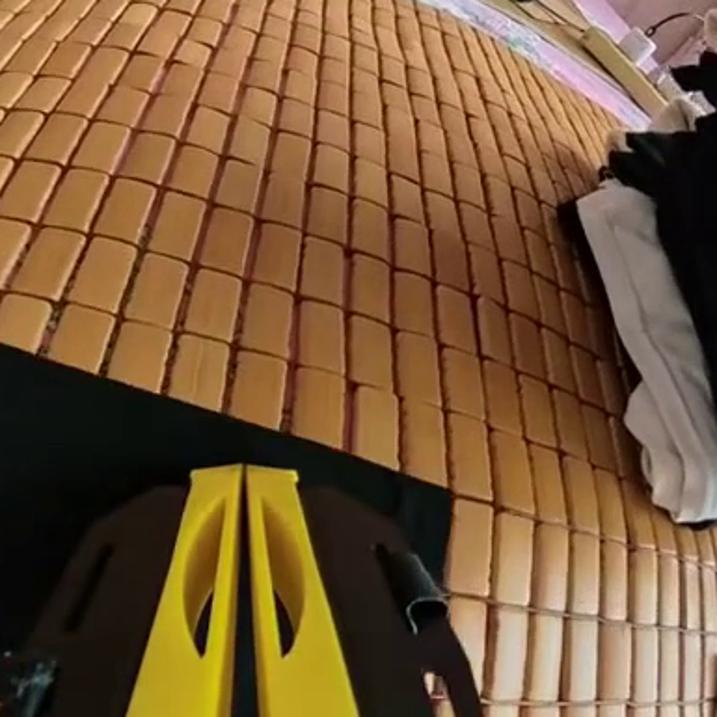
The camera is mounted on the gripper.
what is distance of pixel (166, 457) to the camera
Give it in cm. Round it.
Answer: Pixel (166, 457) sits about 19 centimeters away.
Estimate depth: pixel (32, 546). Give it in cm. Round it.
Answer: 15 centimeters from the camera.
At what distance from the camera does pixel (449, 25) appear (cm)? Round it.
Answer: I'd estimate 58 centimeters.
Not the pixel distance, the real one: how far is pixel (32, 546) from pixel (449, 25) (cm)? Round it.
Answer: I get 68 centimeters.
